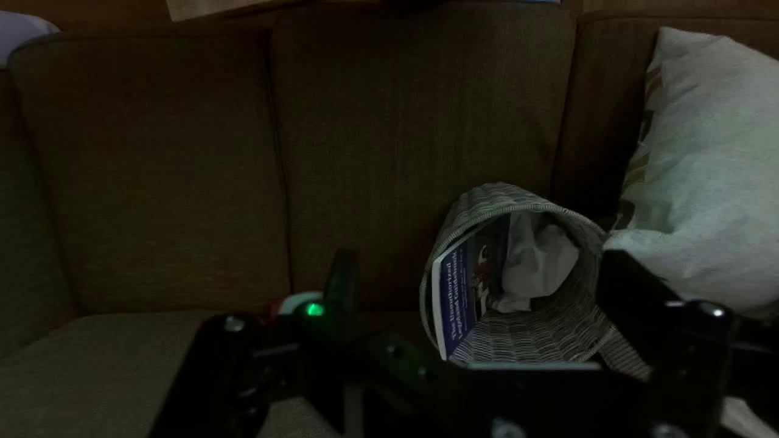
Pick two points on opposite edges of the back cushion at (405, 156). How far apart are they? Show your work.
Actual size ≈ 51.4 cm
Edges: (282, 158), (554, 154)
Size in pixels = √((554 − 282)² + (158 − 154)²) = 272 px
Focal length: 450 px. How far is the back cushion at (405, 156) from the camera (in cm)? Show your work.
Distance = focal length × actual size ÷ size in pixels = 450 × 51.4 ÷ 272 = 85.0 cm
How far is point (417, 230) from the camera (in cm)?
87.8
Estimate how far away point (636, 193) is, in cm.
61.7
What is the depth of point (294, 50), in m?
0.817
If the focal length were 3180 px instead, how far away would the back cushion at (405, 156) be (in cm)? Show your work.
Distance = focal length × actual size ÷ size in pixels = 3180 × 51.4 ÷ 272 = 600.9 cm
